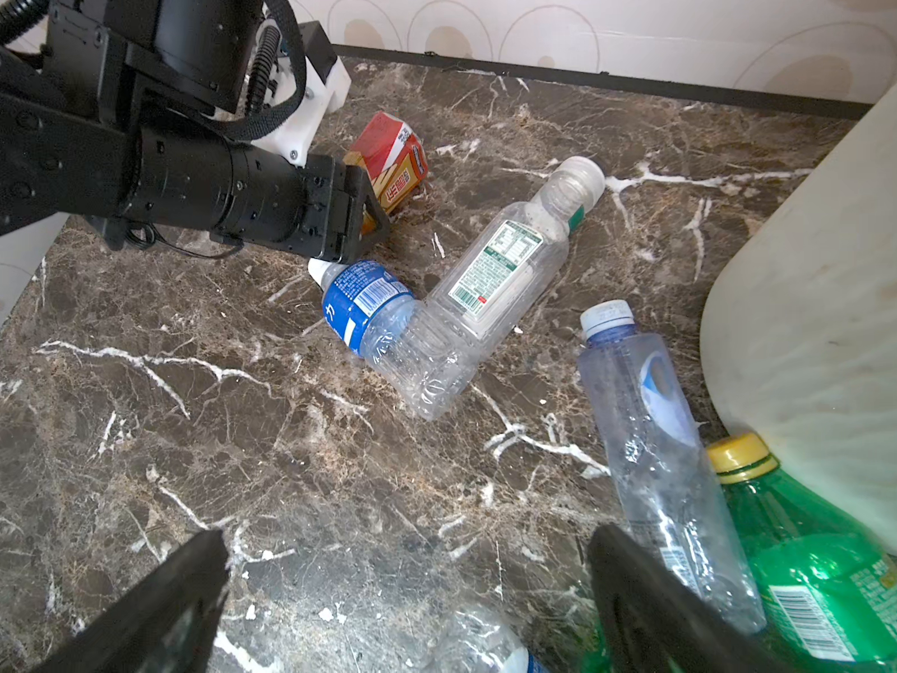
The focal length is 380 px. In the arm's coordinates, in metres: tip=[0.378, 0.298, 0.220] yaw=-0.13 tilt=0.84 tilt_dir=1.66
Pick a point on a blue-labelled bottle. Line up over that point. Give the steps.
Blue-labelled bottle: at (660, 466)
Where the gripper would land: (468, 502)
Error right in the image ≈ 0.115 m
Error up in the image ≈ 0.021 m
Image right, in the arm's axes = (cos(yaw), sin(yaw)) = (cos(-0.13), sin(-0.13)) = (0.992, -0.130)
Image up, in the arm's axes = (-sin(yaw), cos(yaw)) = (0.130, 0.992)
Move = error right × image right + error up × image up = 0.115 × (0.992, -0.130) + 0.021 × (0.130, 0.992) = (0.117, 0.006) m
New position = tip + move = (0.378, 0.298) + (0.117, 0.006) = (0.495, 0.304) m
Distance to move = √(0.117² + 0.006²) = 0.117 m
Lined up before moving (within 0.02 m)? 0.117 ≥ 0.02, so no
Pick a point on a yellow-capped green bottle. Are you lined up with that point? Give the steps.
Yellow-capped green bottle: at (851, 618)
Where the gripper would land: (468, 502)
Error right in the image ≈ 0.181 m
Error up in the image ≈ -0.044 m
Image right, in the arm's axes = (cos(yaw), sin(yaw)) = (cos(-0.13), sin(-0.13)) = (0.992, -0.130)
Image up, in the arm's axes = (-sin(yaw), cos(yaw)) = (0.130, 0.992)
Move = error right × image right + error up × image up = 0.181 × (0.992, -0.130) + (-0.044) × (0.130, 0.992) = (0.174, -0.067) m
New position = tip + move = (0.378, 0.298) + (0.174, -0.067) = (0.552, 0.231) m
Distance to move = √(0.174² + (-0.067)²) = 0.186 m
Lined up (within 0.02 m)? 0.186 ≥ 0.02, so no
